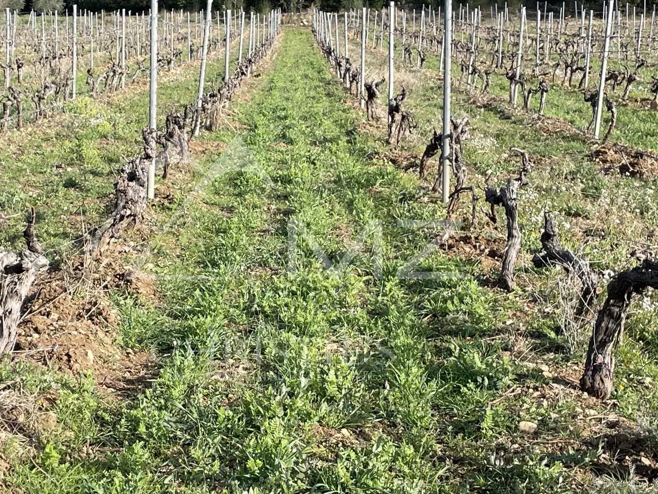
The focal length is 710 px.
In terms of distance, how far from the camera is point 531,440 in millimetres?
4085

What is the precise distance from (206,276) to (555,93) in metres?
15.5

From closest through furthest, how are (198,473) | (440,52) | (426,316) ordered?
1. (198,473)
2. (426,316)
3. (440,52)

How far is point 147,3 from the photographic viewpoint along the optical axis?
52934 millimetres

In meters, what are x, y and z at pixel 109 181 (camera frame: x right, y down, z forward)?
(-2.93, -0.88, 9.32)

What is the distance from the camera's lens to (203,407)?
4.20 metres

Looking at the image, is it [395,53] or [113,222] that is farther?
[395,53]

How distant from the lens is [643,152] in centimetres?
1133

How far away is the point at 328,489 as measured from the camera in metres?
3.65

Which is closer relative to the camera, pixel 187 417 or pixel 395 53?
pixel 187 417

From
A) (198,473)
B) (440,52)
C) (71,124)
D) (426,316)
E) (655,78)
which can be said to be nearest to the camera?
(198,473)

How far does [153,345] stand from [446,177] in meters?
4.51

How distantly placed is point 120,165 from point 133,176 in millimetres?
2874

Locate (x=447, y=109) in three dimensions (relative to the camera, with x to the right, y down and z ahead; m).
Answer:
(1.36, -1.59, 8.39)

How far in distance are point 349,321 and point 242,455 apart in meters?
1.92

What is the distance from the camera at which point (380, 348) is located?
17.0 ft

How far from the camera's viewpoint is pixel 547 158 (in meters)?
11.3

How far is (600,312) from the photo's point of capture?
4.48m

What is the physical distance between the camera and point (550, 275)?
245 inches

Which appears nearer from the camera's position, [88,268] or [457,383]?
[457,383]

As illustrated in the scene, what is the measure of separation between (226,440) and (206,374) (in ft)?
2.43

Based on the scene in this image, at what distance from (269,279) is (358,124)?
7.77 m

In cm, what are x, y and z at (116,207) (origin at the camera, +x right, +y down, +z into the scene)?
(-202, -37, 663)
